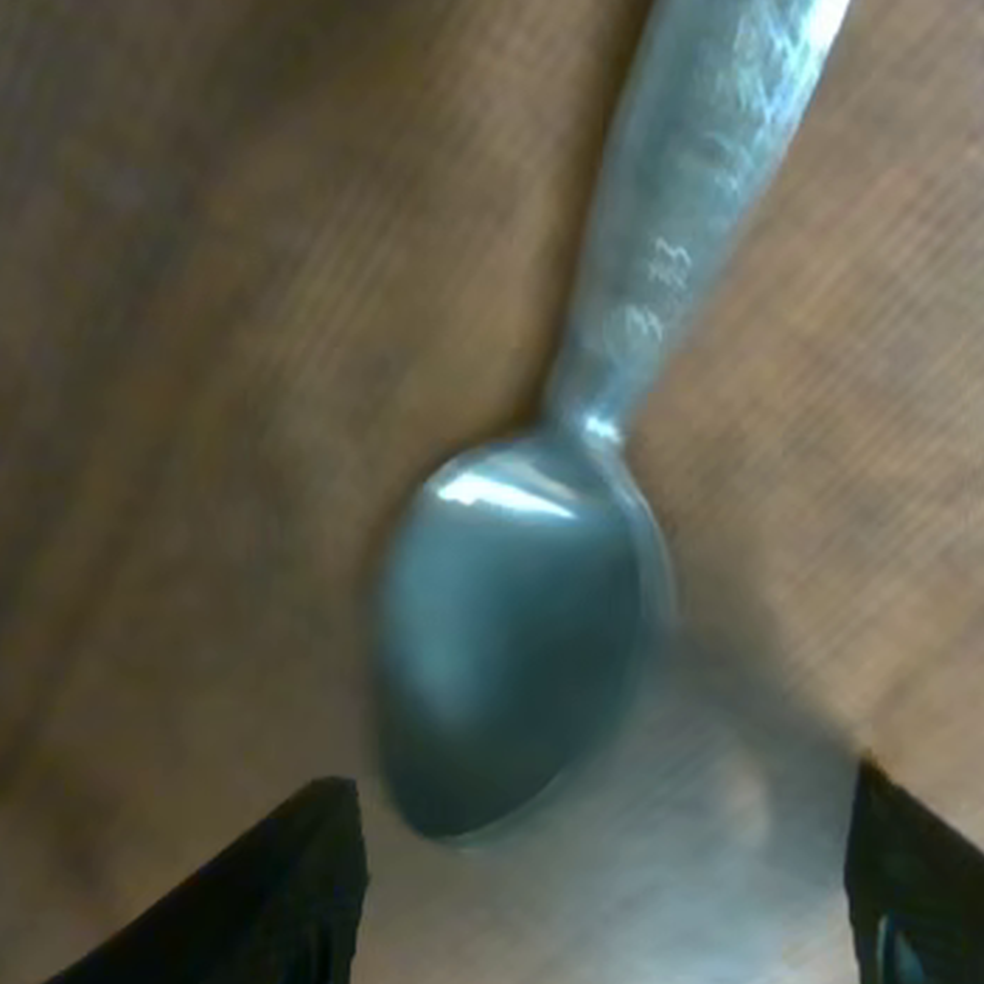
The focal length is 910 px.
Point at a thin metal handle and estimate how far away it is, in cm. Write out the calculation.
Pixel: (735, 43)
Opposite edges: (604, 168), (740, 222)
Apparent size = √((740 - 604)² + (222 - 168)²) = 146 px
Physical size ≈ 1.2 cm
Depth = focal length · physical size / apparent size = 910 · 1.2 / 146 = 7.5 cm
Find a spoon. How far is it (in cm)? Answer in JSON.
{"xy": [525, 592], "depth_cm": 9.5}
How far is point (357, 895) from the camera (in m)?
0.094
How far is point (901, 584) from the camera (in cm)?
8.5
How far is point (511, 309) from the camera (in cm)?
8.5
